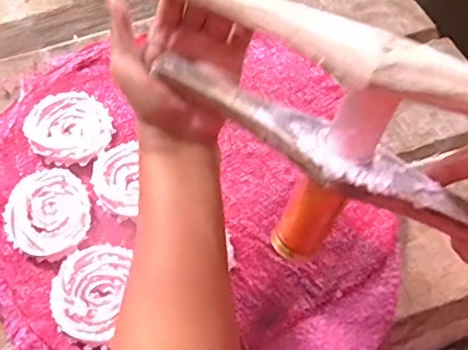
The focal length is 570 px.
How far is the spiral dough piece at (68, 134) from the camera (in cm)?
52.1
